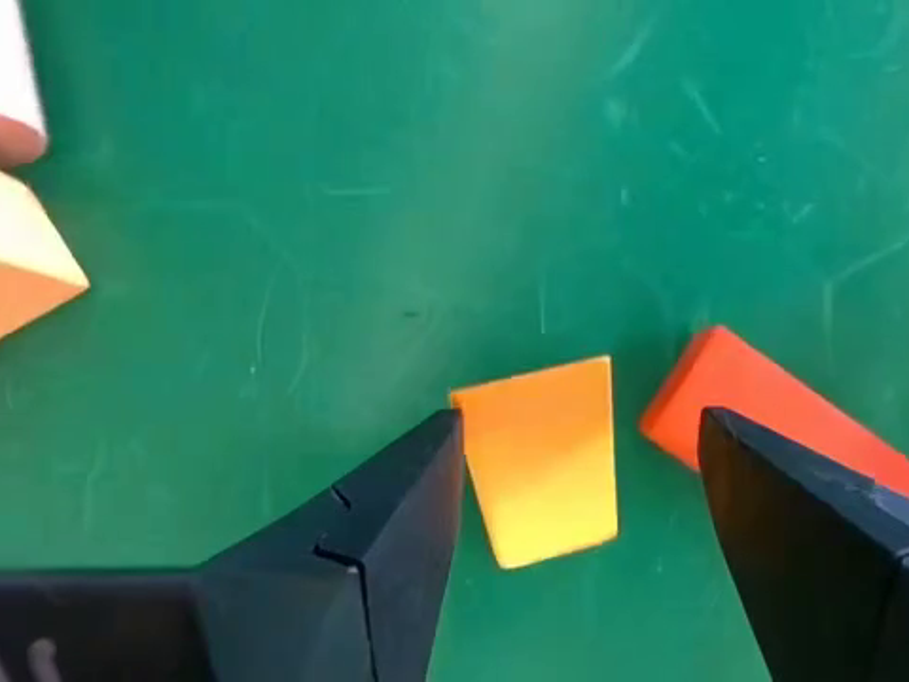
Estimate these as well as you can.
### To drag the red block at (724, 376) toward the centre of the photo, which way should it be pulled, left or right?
left

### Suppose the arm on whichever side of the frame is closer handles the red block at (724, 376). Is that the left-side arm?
no

